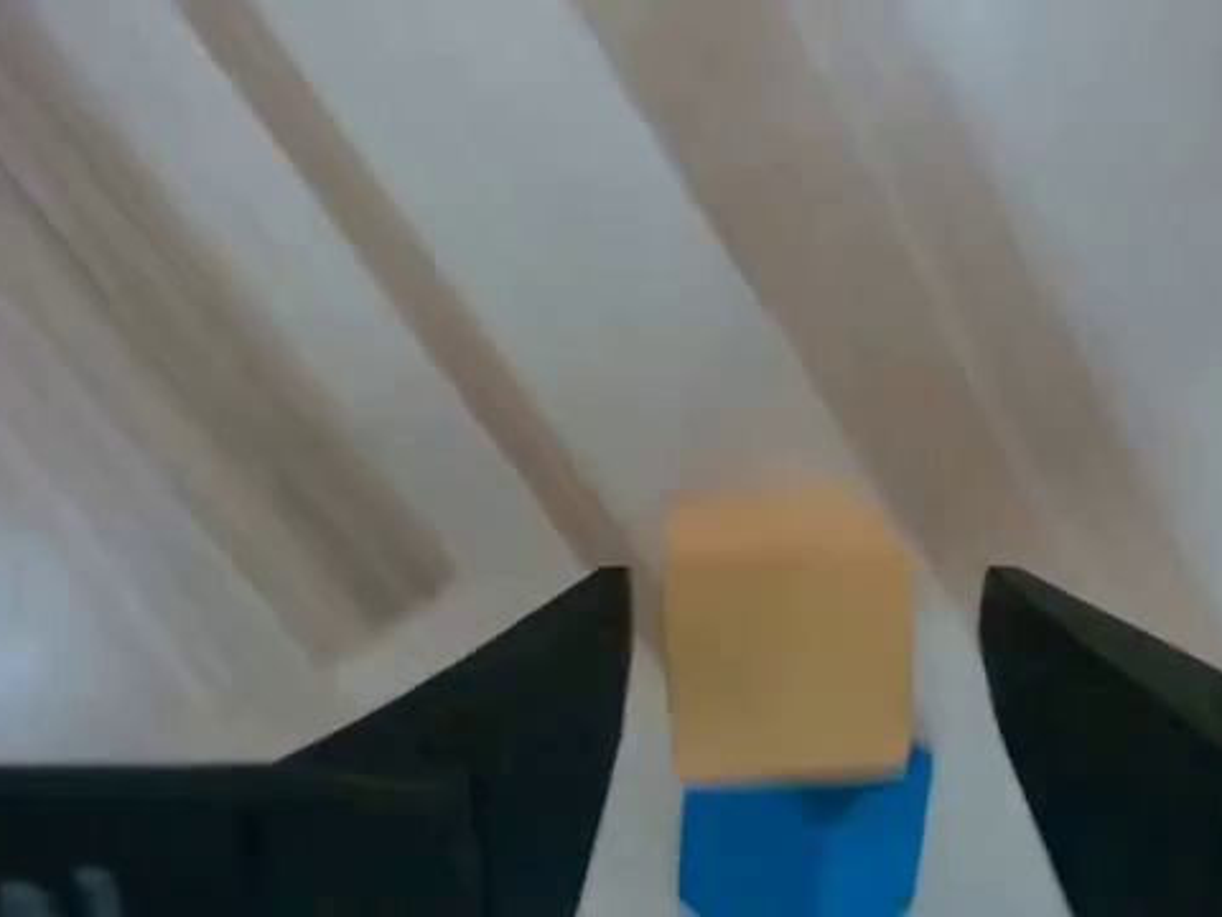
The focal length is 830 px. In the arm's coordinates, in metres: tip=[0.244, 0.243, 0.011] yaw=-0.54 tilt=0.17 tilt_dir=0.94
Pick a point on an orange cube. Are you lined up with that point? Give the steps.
Orange cube: pixel (782, 632)
Spot straight below the gripper: (805, 602)
Gap right in the picture ≈ -0.004 m
Gap up in the picture ≈ 0.001 m
Picture right, in the arm's axes = (cos(yaw), sin(yaw)) = (cos(-0.54), sin(-0.54)) = (0.858, -0.514)
Picture up, in the arm's axes = (-sin(yaw), cos(yaw)) = (0.514, 0.858)
Move = gap right × picture right + gap up × picture up = -0.004 × (0.858, -0.514) + 0.001 × (0.514, 0.858) = (-0.003, 0.003) m
Target = tip + move = (0.244, 0.243) + (-0.003, 0.003) = (0.241, 0.246) m
Distance to move = √((-0.003)² + 0.003²) = 0.004 m
Lined up (within 0.02 m)? 0.004 < 0.02, so yes
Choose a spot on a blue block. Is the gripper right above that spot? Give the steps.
Blue block: pixel (803, 836)
Spot straight below the gripper: (805, 602)
Gap right in the picture ≈ 0.000 m
Gap up in the picture ≈ -0.035 m
Picture right, in the arm's axes = (cos(yaw), sin(yaw)) = (cos(-0.54), sin(-0.54)) = (0.858, -0.514)
Picture up, in the arm's axes = (-sin(yaw), cos(yaw)) = (0.514, 0.858)
Move = gap right × picture right + gap up × picture up = 0.000 × (0.858, -0.514) + (-0.035) × (0.514, 0.858) = (-0.018, -0.030) m
Target = tip + move = (0.244, 0.243) + (-0.018, -0.030) = (0.226, 0.213) m
Distance to move = √((-0.018)² + (-0.030)²) = 0.035 m
Lined up (within 0.02 m)? 0.035 ≥ 0.02, so no
